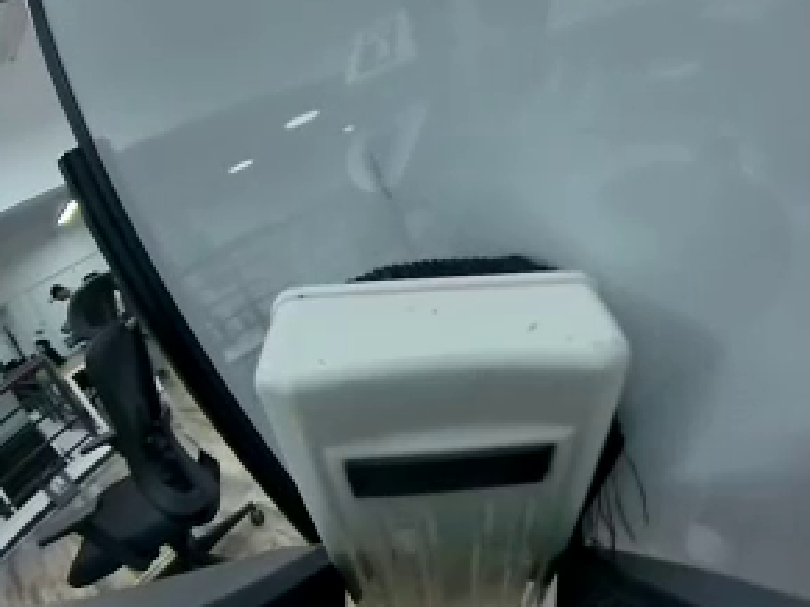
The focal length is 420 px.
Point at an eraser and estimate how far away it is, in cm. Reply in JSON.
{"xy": [443, 441], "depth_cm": 6.8}
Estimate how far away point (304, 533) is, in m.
0.33
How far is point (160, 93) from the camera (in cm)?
11.9
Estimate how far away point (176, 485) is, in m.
1.17
